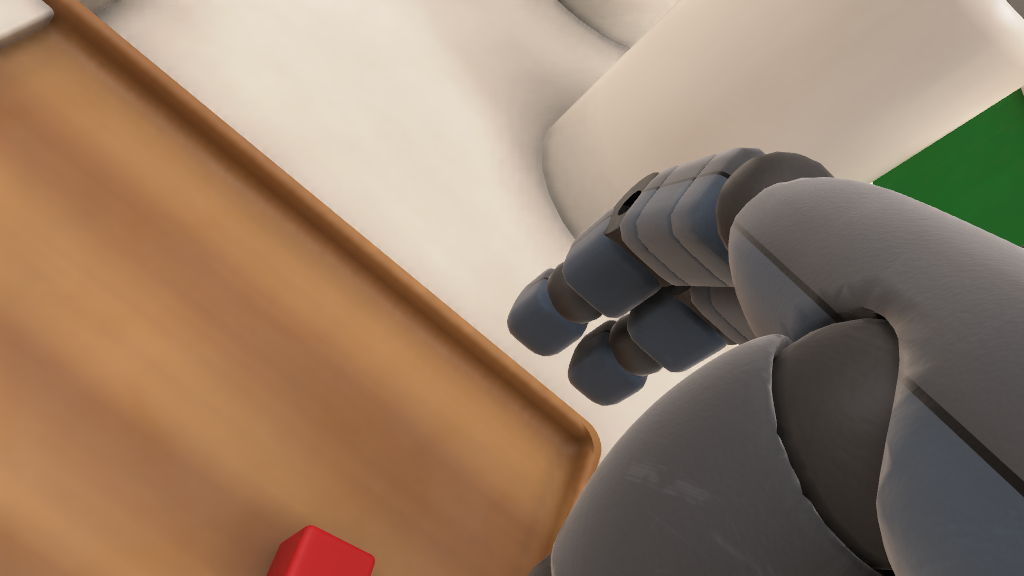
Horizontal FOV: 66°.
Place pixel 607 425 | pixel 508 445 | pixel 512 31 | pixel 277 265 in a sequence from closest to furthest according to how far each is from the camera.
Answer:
pixel 277 265 → pixel 508 445 → pixel 607 425 → pixel 512 31

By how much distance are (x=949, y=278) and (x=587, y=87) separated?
1.343ft

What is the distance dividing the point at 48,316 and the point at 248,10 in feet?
0.55

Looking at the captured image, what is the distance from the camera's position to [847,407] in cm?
6.6

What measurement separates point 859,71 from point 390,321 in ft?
0.63

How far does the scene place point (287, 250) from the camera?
268 mm

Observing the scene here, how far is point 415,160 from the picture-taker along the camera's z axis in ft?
1.11

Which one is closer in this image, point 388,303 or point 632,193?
point 632,193

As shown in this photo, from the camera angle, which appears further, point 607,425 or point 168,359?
point 607,425

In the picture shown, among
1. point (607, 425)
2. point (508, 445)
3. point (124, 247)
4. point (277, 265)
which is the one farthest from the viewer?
point (607, 425)

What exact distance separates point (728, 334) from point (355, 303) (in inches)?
6.12

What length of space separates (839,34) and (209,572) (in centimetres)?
26.9

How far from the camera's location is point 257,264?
25.8 cm

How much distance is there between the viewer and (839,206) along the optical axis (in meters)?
0.09

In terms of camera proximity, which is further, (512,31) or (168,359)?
(512,31)

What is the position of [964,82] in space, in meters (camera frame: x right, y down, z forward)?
(0.163, -0.074, 0.283)

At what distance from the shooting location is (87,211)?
232 millimetres

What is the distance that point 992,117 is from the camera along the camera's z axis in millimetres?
1825

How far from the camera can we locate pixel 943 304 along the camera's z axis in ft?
0.22

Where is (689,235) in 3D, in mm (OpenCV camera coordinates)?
(28, -8, 124)

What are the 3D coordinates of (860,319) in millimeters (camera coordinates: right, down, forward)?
(34, 3, 76)

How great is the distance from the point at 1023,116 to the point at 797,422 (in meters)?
2.03

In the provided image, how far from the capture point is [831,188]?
0.314ft
